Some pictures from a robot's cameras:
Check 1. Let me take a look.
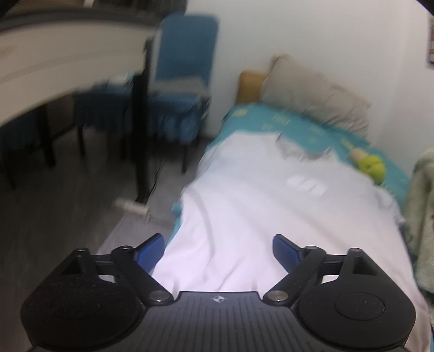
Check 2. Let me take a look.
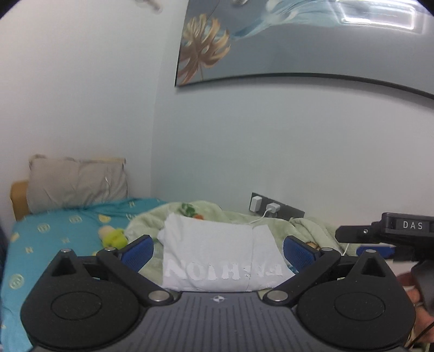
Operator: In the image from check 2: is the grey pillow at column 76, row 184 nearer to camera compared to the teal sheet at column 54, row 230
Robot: nope
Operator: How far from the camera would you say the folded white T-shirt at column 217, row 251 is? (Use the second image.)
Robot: Somewhere near 43.8 cm.
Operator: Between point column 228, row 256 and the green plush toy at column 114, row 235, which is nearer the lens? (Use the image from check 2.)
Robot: I'd say point column 228, row 256.
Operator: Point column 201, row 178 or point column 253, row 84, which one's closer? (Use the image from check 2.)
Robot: Point column 253, row 84 is closer to the camera.
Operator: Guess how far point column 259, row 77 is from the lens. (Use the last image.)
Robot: It's about 77.9 cm away.
